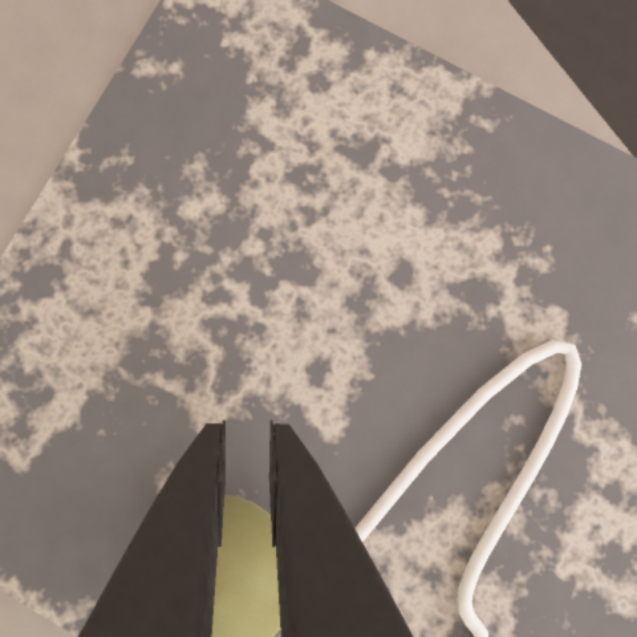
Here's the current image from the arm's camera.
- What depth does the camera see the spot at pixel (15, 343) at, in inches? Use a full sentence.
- By my estimate, the spot at pixel (15, 343) is 12.1 in from the camera.
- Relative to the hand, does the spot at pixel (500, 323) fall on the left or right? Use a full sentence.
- Aligning the TCP with the spot at pixel (500, 323) requires a shift to the right.
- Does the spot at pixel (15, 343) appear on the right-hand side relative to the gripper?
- Nope
